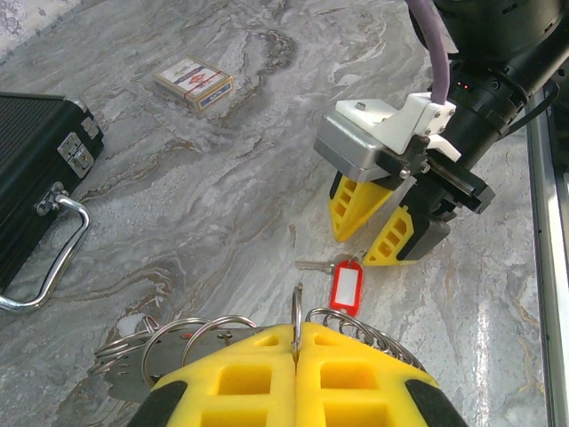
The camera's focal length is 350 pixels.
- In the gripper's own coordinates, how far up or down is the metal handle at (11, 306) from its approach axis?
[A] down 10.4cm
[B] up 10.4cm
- A
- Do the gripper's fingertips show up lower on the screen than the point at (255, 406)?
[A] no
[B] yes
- A
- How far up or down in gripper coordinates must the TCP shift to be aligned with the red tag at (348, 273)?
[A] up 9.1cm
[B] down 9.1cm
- B
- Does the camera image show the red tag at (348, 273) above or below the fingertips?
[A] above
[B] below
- A
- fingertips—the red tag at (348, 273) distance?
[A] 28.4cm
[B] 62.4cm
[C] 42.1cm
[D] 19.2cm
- D
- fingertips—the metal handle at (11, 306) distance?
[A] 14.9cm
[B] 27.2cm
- B
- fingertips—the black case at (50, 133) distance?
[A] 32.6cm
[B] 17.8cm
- A
